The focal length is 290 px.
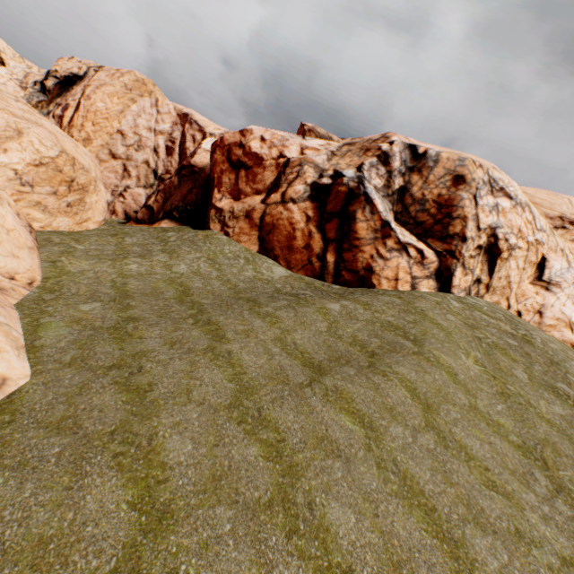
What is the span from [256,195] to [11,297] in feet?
62.7

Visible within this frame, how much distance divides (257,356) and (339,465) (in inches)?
199

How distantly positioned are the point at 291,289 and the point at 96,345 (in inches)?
502

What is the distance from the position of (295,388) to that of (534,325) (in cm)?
2767

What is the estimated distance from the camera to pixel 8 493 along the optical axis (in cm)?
555

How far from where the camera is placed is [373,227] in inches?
875

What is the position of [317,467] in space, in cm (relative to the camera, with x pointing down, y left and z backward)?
(478, -82, -759)

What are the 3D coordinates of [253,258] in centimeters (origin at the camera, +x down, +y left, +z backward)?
(-242, 288, -2458)

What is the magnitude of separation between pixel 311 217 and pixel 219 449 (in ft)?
64.9

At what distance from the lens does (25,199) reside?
2052 centimetres

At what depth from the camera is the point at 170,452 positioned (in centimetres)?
705

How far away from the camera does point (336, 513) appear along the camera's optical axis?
6645mm

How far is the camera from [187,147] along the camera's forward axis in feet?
158

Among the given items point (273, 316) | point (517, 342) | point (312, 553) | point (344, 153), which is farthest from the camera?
point (344, 153)

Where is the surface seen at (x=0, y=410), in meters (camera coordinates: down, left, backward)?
(3.17, 7.38, -7.39)

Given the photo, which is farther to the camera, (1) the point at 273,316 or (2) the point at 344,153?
(2) the point at 344,153

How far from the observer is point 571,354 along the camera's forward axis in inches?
794

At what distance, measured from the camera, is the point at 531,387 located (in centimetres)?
1448

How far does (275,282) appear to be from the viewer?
21.7m

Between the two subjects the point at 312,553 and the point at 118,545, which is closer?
the point at 118,545

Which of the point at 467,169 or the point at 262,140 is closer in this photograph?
the point at 467,169

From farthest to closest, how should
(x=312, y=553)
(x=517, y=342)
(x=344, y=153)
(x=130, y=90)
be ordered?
(x=130, y=90) > (x=344, y=153) > (x=517, y=342) > (x=312, y=553)

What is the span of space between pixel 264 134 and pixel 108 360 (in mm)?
24892
